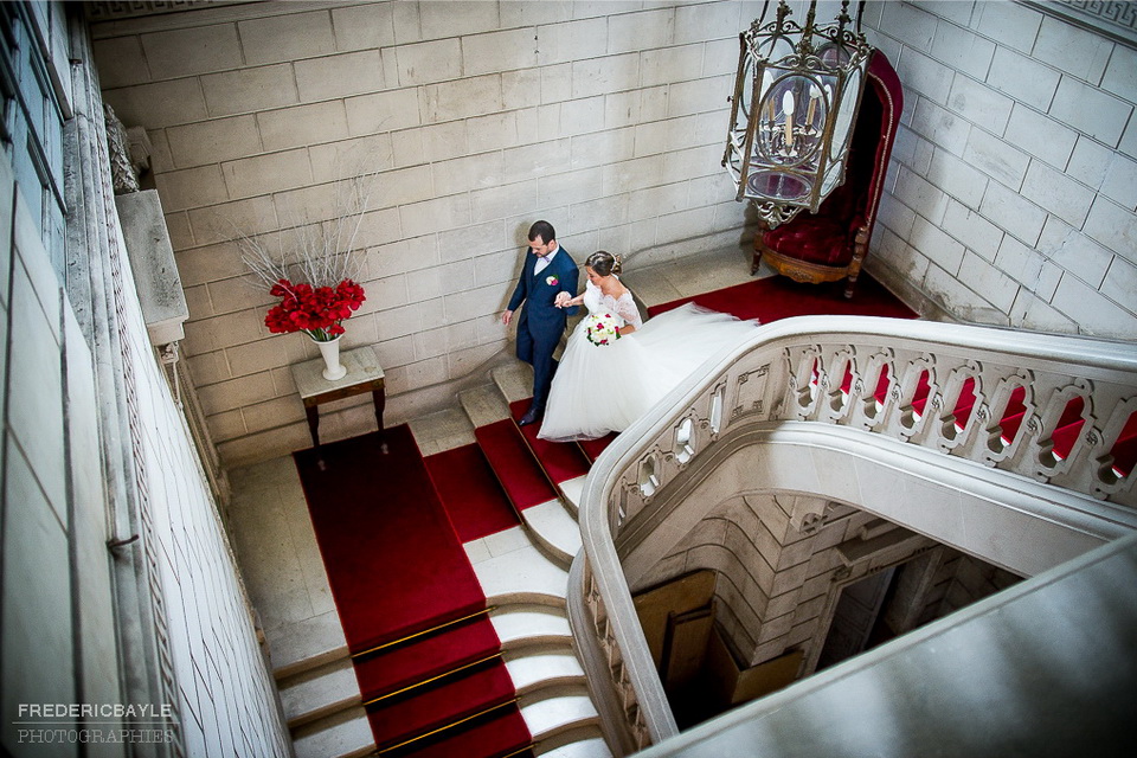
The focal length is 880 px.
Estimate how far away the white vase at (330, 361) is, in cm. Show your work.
Edges: (327, 340), (337, 381)
Real size: about 30.9 cm
Apparent size = sqrt((337 - 327)^2 + (381 - 340)^2) = 42 px
Distance = focal length * real size / apparent size = 880 * 30.9 / 42 = 647.4 cm
